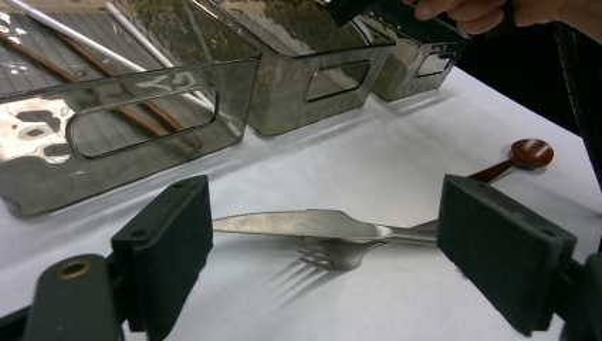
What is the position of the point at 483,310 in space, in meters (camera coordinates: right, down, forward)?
(0.121, 0.093, 0.203)

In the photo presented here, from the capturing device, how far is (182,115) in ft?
0.832

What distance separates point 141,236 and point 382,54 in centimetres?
28.8

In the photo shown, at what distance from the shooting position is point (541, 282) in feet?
0.216

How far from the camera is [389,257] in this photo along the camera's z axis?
21.2 centimetres

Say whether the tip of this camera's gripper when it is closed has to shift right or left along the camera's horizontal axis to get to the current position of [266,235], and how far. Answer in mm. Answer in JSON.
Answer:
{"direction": "left", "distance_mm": 29}

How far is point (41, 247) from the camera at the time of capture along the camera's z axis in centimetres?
15.5

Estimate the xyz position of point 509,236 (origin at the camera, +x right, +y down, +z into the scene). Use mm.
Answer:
(50, 16, 73)

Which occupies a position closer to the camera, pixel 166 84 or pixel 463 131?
pixel 166 84

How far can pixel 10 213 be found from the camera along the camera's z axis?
0.163 m

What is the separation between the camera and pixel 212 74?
0.597 ft

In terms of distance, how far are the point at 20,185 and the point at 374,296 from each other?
0.197 metres

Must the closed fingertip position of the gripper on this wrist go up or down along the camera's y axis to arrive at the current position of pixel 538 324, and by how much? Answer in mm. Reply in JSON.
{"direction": "down", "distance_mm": 27}

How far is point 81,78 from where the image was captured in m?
0.250

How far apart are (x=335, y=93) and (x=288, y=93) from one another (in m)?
0.069

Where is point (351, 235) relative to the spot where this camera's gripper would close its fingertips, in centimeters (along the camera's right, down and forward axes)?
(2.3, 3.4, 8.5)

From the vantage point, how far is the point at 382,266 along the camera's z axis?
206mm

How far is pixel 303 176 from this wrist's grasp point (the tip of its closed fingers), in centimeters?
13.2

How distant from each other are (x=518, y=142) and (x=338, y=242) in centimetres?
29.5

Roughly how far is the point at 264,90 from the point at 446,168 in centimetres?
20.1

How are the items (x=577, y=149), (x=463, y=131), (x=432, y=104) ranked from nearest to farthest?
(x=463, y=131) → (x=432, y=104) → (x=577, y=149)

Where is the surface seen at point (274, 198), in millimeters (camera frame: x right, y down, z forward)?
(-19, 20, 222)

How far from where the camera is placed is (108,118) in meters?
0.228

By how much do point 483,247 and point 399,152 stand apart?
23.5 cm

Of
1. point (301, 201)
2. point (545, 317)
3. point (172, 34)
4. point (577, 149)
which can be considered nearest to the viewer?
point (545, 317)

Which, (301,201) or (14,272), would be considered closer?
(14,272)

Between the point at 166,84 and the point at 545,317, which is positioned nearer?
the point at 545,317
